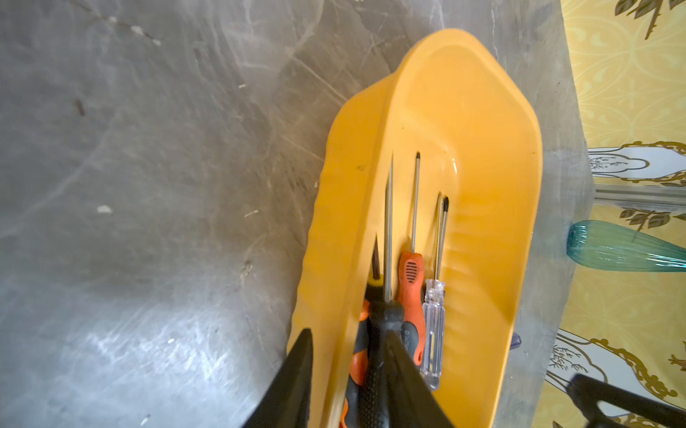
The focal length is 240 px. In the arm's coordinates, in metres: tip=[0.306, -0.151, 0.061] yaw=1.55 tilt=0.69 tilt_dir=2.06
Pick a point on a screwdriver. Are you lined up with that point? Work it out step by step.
Screwdriver: at (411, 266)
Where the gripper would land if lowered vertically: (302, 301)
Offset right in the picture ≈ 0.094 m
Offset up in the picture ≈ -0.006 m (as if seen from straight overhead; perspective puts the point's pixel above the landing spot)
Picture right, in the arm's axes = (cos(yaw), sin(yaw)) = (cos(1.55), sin(1.55)) = (0.021, 1.000)
Picture up, in the arm's axes = (-sin(yaw), cos(yaw)) = (-1.000, 0.021)
Move = offset right · picture right + offset up · picture up = 0.094 · (0.021, 1.000) + (-0.006) · (-1.000, 0.021) = (0.008, 0.094) m
Target = tip + move = (0.306, -0.151) + (0.008, 0.094) = (0.314, -0.057) m
Distance to move = √(0.008² + 0.094²) = 0.094 m
Lined up (within 0.02 m)? 0.094 ≥ 0.02, so no
